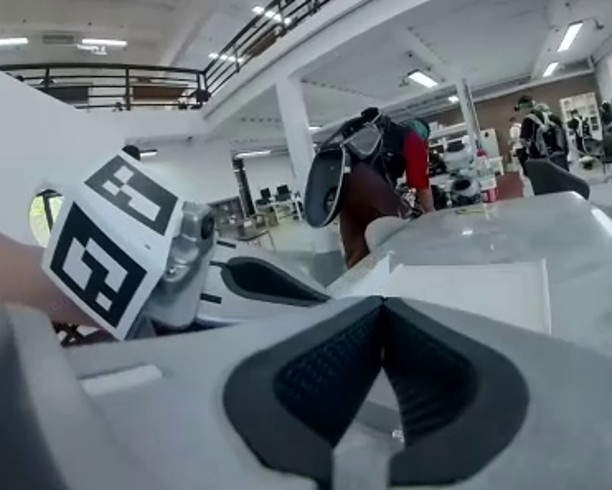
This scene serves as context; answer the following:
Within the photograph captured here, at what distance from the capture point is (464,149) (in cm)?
175.5

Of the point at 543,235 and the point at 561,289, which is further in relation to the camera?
the point at 543,235

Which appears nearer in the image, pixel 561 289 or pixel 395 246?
pixel 561 289

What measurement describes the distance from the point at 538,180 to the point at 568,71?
4.625m

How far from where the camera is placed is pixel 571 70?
205.0 cm

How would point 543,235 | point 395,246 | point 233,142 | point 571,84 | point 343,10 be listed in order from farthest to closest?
point 233,142, point 571,84, point 343,10, point 395,246, point 543,235

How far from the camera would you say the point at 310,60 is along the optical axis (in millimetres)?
2379

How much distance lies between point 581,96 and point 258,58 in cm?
578.5

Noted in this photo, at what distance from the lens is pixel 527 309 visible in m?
0.210

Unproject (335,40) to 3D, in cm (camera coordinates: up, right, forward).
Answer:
(210.8, 17.5, 206.4)

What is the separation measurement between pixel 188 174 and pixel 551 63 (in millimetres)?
7512

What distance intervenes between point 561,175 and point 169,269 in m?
1.356

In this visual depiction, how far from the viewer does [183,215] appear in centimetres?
17.6

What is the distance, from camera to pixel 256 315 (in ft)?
0.561

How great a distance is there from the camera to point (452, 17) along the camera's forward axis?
69.39 inches

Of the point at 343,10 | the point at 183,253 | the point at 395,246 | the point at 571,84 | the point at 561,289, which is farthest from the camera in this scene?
the point at 571,84

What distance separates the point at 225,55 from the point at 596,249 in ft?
17.222

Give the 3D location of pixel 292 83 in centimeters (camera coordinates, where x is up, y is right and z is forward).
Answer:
(199.6, -27.8, 280.0)

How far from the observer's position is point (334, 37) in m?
2.060

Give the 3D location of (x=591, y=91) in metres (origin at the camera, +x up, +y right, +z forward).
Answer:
(2.545, 5.074, 1.967)

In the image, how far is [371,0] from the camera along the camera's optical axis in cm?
160.0

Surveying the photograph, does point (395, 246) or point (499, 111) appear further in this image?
point (499, 111)
